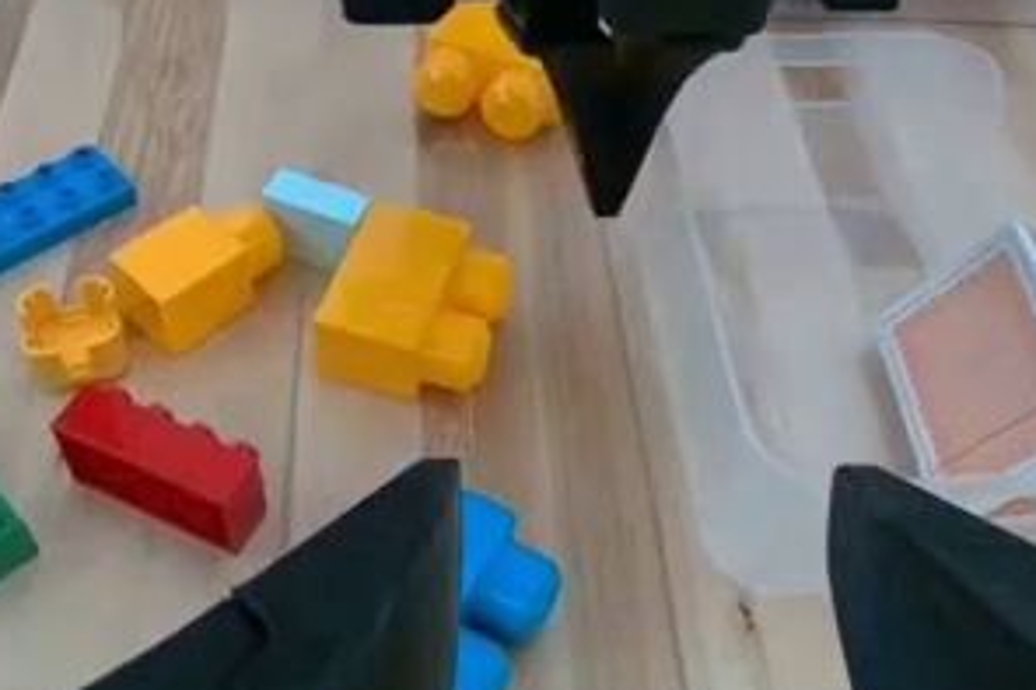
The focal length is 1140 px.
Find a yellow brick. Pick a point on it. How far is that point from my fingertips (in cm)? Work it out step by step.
Where the fingertips would meet: at (652, 509), depth: about 10.9 cm
Yellow brick: at (187, 267), depth: about 40.0 cm
Ahead = object depth - fingertip depth = 40.0 - 10.9 = 29.1 cm
Right of the fingertips: about -13.5 cm
Down from the fingertips: about -3.5 cm
Straight-line distance = sqrt(ahead^2 + right^2 + down^2) = sqrt(29.1^2 + (-13.5)^2 + (-3.5)^2) = 32.3 cm
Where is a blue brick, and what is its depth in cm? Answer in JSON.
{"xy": [40, 208], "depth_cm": 43.7}
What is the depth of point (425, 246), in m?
0.415
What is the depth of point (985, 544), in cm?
8.6
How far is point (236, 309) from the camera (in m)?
0.422
